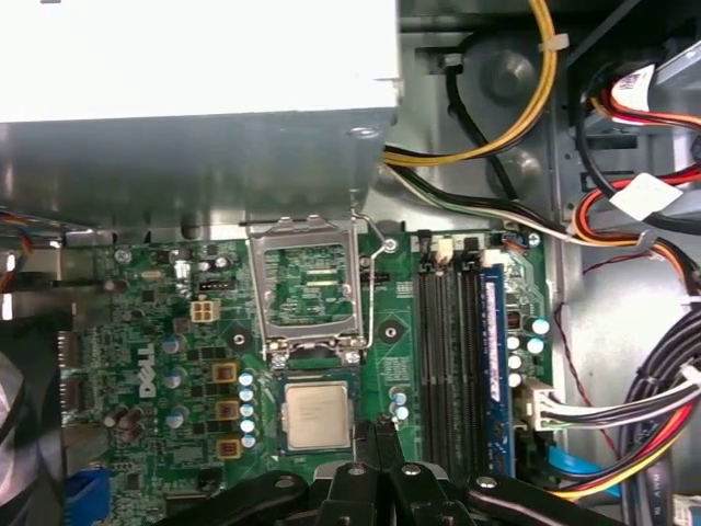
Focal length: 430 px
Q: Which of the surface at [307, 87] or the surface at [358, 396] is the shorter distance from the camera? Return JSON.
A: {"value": "surface at [307, 87]"}
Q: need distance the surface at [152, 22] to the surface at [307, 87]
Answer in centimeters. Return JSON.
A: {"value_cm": 3.0}
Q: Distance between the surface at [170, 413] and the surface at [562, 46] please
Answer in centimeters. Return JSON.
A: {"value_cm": 22.8}
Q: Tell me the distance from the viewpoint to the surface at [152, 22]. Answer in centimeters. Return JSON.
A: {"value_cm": 7.6}
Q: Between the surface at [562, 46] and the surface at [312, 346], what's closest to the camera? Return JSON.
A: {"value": "surface at [562, 46]"}
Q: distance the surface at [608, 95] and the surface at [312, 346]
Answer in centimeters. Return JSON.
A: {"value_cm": 17.1}
